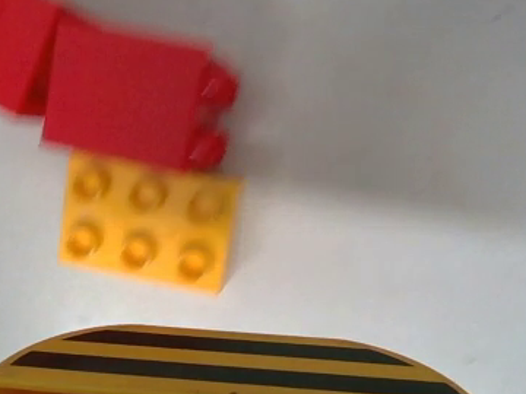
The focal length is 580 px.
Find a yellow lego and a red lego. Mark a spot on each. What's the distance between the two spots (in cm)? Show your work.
Yellow lego: pixel (140, 221), depth ~ 15.6 cm
Red lego: pixel (130, 97), depth ~ 13.9 cm
Offset in the image plane ~ 2.9 cm
Depth offset = 15.6 - 13.9 = 1.7 cm
Distance = sqrt(offset in the image plane**2 + depth offset**2) = sqrt(2.9**2 + 1.7**2) = 3.4 cm
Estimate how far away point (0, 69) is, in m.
0.143
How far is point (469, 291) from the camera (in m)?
0.164
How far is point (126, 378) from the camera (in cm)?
7.7
